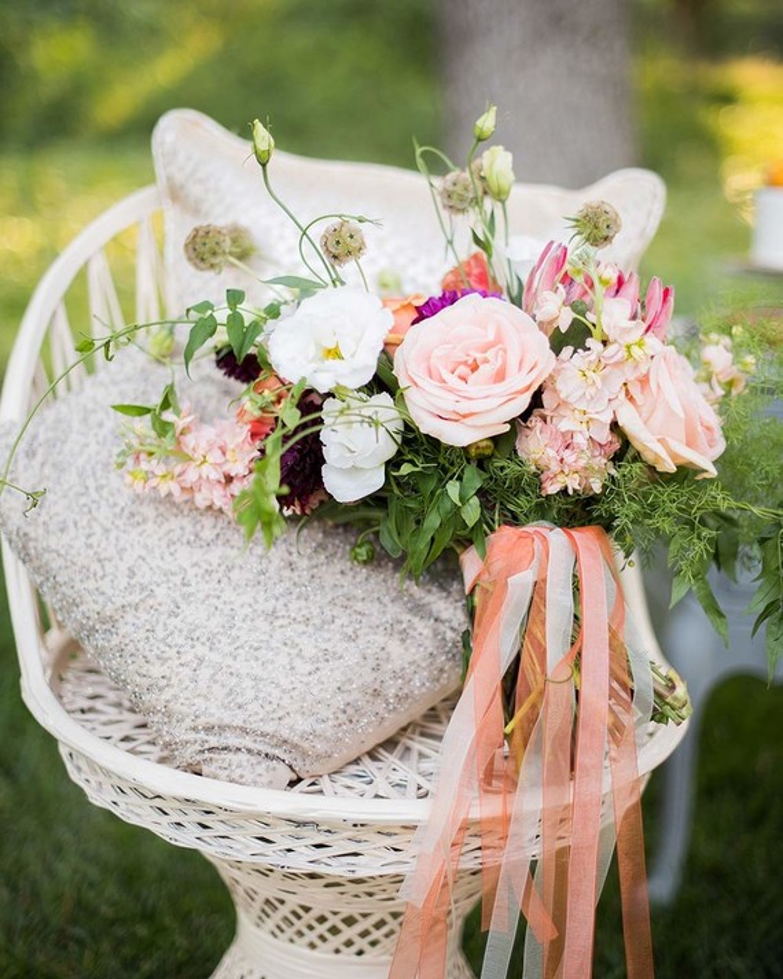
Verify: width of the white lisianthus flower seen at (331, 339) > 200 millimeters?
[a] Yes
[b] No
-> b
Find the true width of the peach rose seen at (471, 368).
[a] 95 millimeters
[b] 66 millimeters
[c] 135 millimeters
-> a
depth from camera for the white lisianthus flower seen at (331, 339)
[a] 1127 millimeters
[b] 2310 millimeters
-> a
